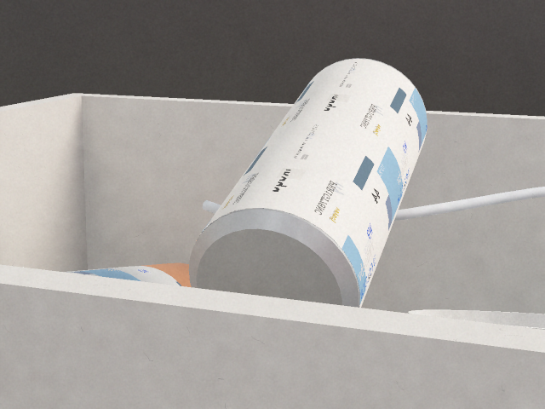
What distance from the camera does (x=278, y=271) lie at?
267 mm

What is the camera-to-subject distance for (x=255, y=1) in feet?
3.17

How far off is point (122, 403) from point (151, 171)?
12.63 inches

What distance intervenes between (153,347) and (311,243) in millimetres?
99

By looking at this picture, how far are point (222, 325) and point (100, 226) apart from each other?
0.35 m

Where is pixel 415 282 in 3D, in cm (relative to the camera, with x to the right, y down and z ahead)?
(7.0, 3.8, 45.3)

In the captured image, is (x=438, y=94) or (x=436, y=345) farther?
(x=438, y=94)

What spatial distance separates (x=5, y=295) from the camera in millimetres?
177

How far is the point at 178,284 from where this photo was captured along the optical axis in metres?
0.42

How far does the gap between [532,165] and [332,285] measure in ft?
0.63

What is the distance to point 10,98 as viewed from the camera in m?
0.91

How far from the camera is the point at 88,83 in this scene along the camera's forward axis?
93.3cm

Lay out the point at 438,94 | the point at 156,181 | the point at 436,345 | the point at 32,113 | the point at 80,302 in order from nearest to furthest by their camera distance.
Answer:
the point at 436,345 < the point at 80,302 < the point at 32,113 < the point at 156,181 < the point at 438,94

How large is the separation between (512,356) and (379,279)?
31.2 centimetres

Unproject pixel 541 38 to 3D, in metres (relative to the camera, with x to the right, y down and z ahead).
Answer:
(0.312, -0.192, 1.078)

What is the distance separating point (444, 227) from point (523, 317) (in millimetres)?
78

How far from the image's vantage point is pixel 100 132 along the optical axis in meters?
0.49

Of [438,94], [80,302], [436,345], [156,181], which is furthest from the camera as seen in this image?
[438,94]

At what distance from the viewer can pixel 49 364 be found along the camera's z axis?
17.7cm

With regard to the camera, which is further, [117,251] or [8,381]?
[117,251]

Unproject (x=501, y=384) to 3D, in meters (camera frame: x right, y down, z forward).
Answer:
(0.037, 0.029, 0.148)

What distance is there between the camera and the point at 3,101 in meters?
0.91

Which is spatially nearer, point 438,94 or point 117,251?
point 117,251
